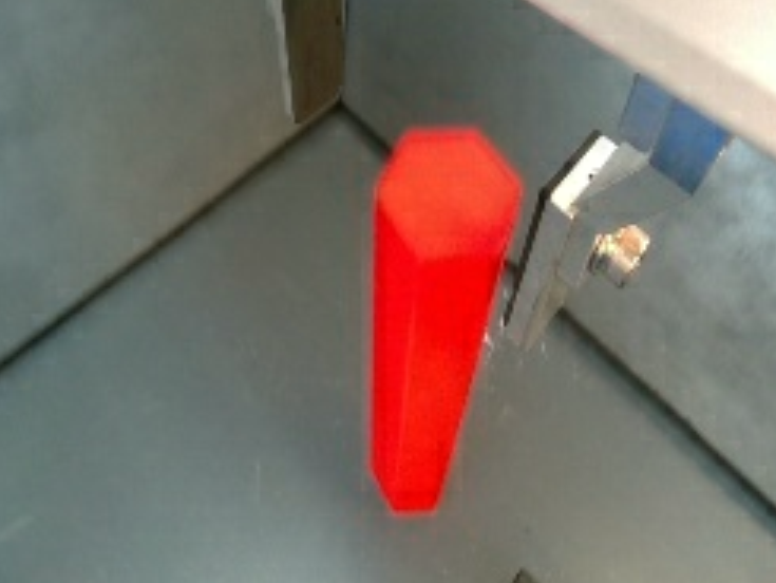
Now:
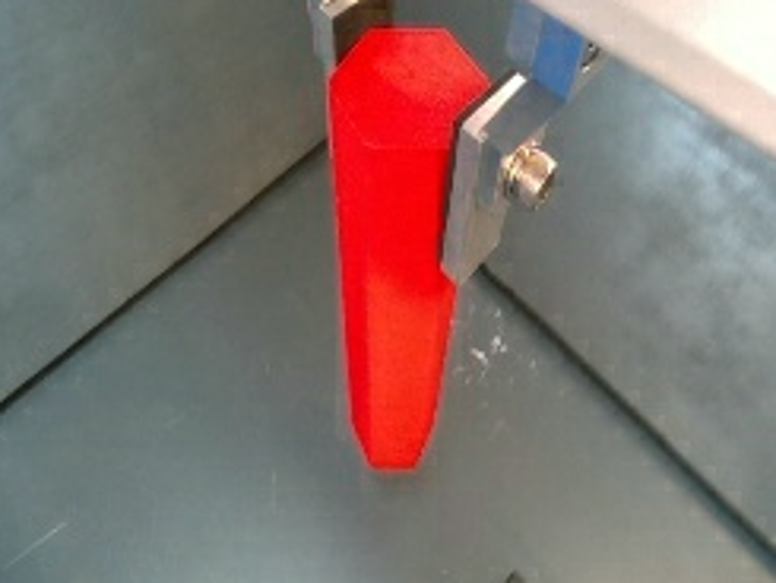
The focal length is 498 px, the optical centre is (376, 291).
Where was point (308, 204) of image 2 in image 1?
[301, 181]
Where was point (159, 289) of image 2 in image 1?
[140, 270]
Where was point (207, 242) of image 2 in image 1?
[192, 221]
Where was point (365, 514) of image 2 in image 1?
[358, 508]
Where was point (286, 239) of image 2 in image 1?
[276, 217]
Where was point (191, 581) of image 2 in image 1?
[164, 581]
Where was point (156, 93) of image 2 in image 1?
[136, 59]
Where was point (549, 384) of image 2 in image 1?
[561, 367]
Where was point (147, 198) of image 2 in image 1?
[126, 171]
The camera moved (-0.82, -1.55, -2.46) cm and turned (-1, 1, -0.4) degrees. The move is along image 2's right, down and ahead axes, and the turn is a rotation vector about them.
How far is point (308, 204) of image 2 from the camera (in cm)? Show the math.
Match in image 1: (301, 181)
Lens distortion: small, but non-square pixels can throw off triangulation
Depth by eye ≈ 37.0 cm
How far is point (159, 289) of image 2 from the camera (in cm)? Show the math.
Match in image 1: (140, 270)
Lens distortion: small
With the camera's turn undone = (140, 270) rotated by (1, -1, 0.4) degrees = (129, 259)
Parallax in x = 129 - 159 = -30 px
Pixels from centre = 129 - 376 = -247 px
Depth = (focal length · move right - pixels from centre · move ahead) / parallax = (498 · (-0.82) - (-247) · (-2.46)) / (-30) = (-408.36 - 607.62) / (-30) = -1015.98 / (-30) = 33.9 cm
